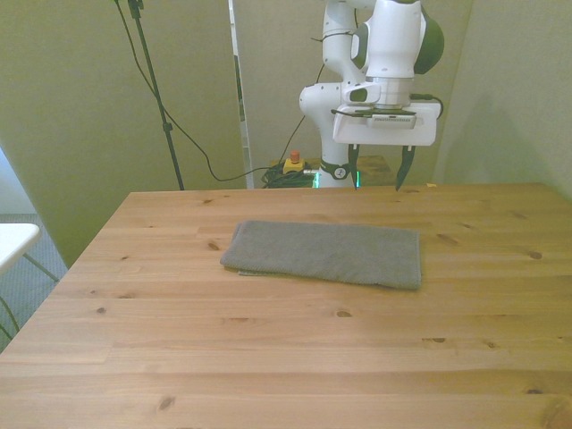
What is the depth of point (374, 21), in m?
0.609
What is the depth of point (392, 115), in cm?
66.2
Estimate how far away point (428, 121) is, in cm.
66.0
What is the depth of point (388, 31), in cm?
58.6
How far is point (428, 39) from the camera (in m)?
0.668
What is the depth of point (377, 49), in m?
0.608
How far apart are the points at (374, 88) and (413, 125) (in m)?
0.109
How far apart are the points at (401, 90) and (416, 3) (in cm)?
13.6
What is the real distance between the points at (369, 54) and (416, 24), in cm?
8.8
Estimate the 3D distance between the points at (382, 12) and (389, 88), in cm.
12.2
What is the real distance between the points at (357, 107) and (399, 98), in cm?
7.5
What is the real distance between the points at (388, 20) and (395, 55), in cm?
5.7
